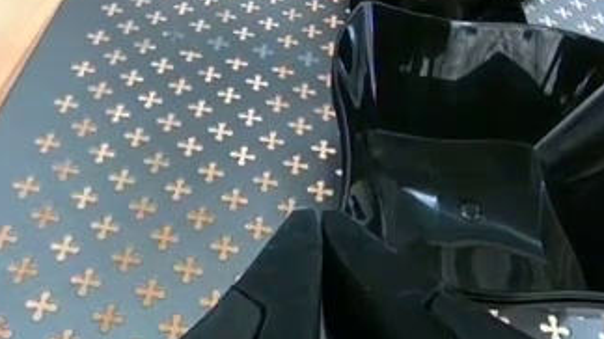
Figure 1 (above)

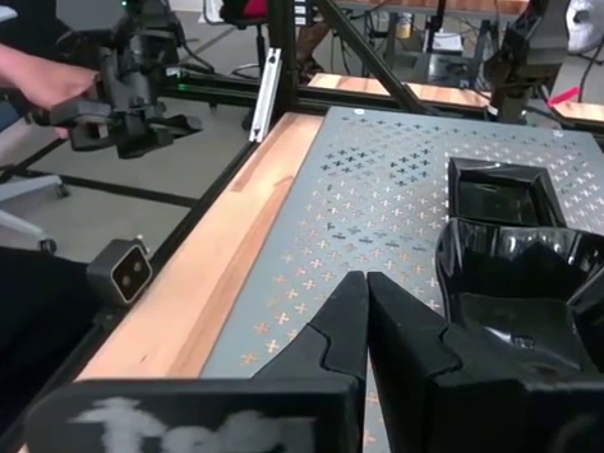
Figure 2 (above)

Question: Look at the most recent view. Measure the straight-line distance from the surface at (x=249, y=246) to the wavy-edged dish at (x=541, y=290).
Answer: 321 mm

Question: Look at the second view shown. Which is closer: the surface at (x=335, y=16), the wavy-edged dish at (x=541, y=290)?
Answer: the wavy-edged dish at (x=541, y=290)

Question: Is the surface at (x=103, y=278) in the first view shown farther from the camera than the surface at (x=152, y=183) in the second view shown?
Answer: no

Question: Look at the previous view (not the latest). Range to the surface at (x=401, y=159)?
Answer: 175 mm

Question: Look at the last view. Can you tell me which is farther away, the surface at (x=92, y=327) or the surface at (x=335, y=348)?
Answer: the surface at (x=92, y=327)

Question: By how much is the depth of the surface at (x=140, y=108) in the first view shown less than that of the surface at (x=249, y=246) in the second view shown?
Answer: 281 mm

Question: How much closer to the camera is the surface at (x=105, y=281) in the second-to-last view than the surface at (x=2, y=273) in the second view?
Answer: 546 mm

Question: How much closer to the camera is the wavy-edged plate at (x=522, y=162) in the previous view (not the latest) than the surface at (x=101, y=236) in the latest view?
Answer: 1593 mm

